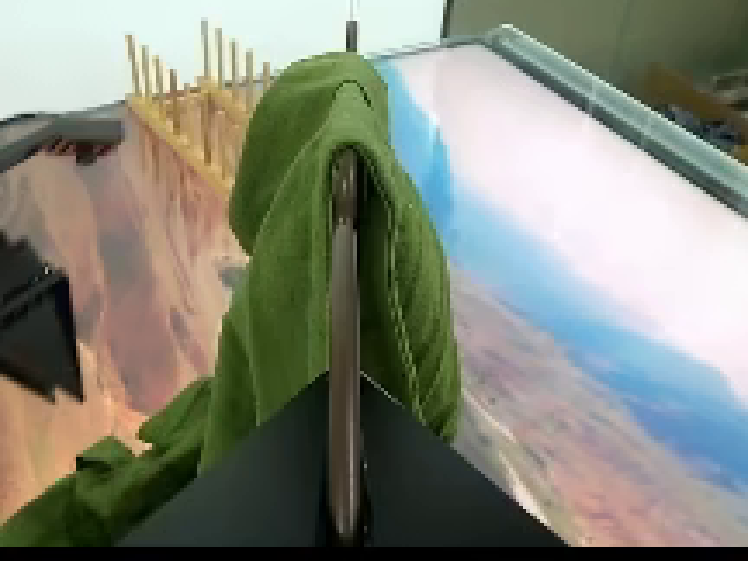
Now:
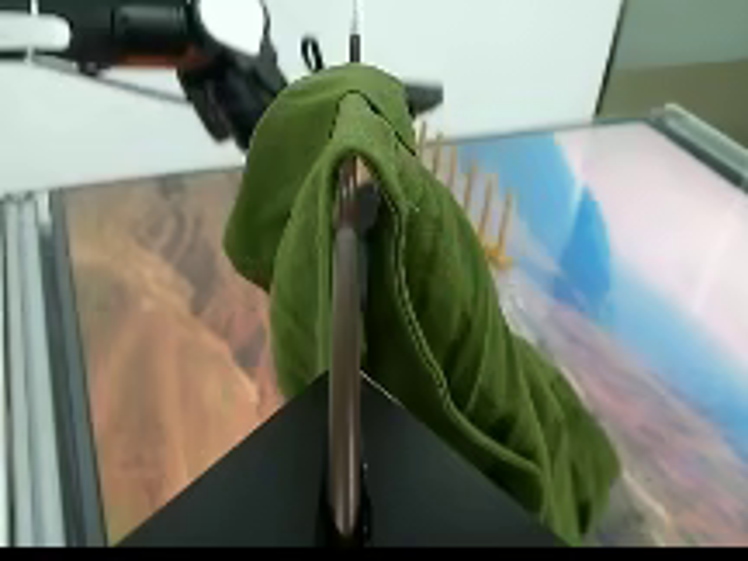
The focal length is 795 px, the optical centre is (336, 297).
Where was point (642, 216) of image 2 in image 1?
[483, 139]
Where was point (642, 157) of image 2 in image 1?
[482, 80]
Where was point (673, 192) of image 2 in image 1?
[513, 112]
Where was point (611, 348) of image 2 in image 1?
[455, 274]
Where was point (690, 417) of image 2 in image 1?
[532, 334]
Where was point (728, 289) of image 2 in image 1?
[566, 204]
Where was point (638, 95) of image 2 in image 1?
[486, 18]
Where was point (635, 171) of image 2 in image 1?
[476, 94]
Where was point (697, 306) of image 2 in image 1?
[537, 224]
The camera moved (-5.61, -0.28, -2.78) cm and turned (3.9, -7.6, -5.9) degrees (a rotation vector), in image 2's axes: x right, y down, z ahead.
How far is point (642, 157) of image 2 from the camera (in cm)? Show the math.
In image 1: (482, 80)
Lens distortion: small
With the camera's turn undone = (482, 80) rotated by (-3.9, 7.6, 5.9) degrees = (611, 152)
Disparity in x = 611 - 642 = -31 px
Pixels from centre = 611 - 336 = 275 px
Depth = (focal length * move right - pixels from centre * move ahead) / disparity = (795 * (-5.61) - 275 * (-2.78)) / (-31) = (-4459.95 - (-764.5)) / (-31) = -3695.45 / (-31) = 119.2 cm
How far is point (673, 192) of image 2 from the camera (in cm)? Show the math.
In image 1: (513, 112)
Lens distortion: small
With the camera's turn undone = (513, 112) rotated by (-3.9, 7.6, 5.9) degrees = (641, 187)
Disparity in x = 641 - 673 = -32 px
Pixels from centre = 641 - 336 = 305 px
Depth = (focal length * move right - pixels from centre * move ahead) / disparity = (795 * (-5.61) - 305 * (-2.78)) / (-32) = (-4459.95 - (-847.9)) / (-32) = -3612.05 / (-32) = 112.9 cm
